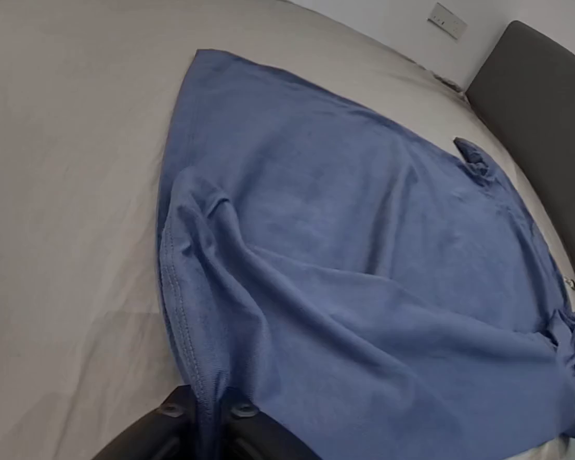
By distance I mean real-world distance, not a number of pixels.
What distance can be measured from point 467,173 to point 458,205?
145 millimetres

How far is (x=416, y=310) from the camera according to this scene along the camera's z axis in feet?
0.67

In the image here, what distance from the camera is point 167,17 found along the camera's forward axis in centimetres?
39.6

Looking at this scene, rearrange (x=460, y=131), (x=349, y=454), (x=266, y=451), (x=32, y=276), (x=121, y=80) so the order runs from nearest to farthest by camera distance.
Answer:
(x=266, y=451)
(x=32, y=276)
(x=349, y=454)
(x=121, y=80)
(x=460, y=131)

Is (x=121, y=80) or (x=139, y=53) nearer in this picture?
(x=121, y=80)

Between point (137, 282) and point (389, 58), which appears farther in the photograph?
point (389, 58)

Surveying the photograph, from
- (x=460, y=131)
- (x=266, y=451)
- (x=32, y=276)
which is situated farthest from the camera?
(x=460, y=131)

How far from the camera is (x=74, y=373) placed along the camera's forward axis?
0.308 ft

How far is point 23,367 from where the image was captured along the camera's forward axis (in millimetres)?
82

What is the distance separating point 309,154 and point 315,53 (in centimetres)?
36.6

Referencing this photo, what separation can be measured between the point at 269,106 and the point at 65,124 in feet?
0.62

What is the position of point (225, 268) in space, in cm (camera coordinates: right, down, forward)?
(-3.4, 2.2, 16.0)

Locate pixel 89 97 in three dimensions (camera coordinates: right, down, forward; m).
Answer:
(-0.161, -0.121, 0.200)

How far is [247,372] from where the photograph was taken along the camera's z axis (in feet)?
0.43

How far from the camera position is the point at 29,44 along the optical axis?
227mm

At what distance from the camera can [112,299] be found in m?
0.12

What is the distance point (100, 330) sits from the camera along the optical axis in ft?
0.36

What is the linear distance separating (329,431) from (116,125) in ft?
0.83

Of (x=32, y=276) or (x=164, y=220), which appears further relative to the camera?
(x=164, y=220)

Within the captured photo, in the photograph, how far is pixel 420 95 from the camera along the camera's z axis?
668 mm

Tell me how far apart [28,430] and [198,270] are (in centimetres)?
11.6

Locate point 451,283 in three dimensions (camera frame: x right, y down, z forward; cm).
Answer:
(15.4, 4.4, 25.0)

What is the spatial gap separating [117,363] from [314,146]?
0.766 ft
